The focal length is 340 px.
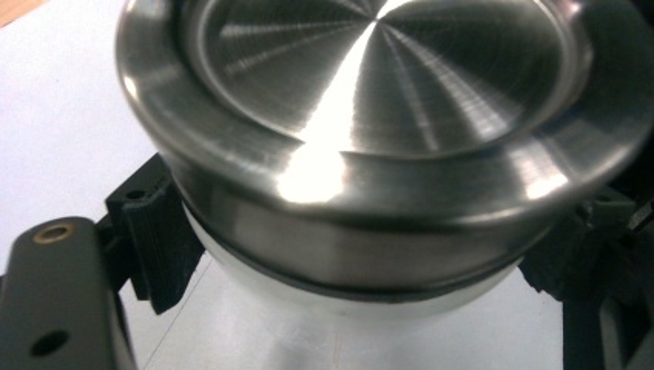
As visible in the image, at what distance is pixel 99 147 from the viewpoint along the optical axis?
0.795 ft

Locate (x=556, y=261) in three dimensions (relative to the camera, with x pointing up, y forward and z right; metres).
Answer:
(-0.018, 0.077, 0.053)

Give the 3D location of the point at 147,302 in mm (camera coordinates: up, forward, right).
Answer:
(-66, 186, -100)

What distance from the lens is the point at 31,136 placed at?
0.804ft

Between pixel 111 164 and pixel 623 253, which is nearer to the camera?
pixel 623 253

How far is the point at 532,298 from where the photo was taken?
196mm

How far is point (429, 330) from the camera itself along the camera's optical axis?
0.602ft

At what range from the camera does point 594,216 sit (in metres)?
0.069

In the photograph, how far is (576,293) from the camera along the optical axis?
0.251 feet

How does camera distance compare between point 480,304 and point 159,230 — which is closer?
point 159,230

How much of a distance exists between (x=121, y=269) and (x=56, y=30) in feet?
1.196

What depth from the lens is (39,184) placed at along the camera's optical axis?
0.730 ft

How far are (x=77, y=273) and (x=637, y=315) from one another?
0.102 metres

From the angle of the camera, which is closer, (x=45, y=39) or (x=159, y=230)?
(x=159, y=230)

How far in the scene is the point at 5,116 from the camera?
25.4cm

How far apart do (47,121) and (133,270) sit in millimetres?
255

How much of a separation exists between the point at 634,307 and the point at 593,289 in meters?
0.011

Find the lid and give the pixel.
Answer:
[386,93]
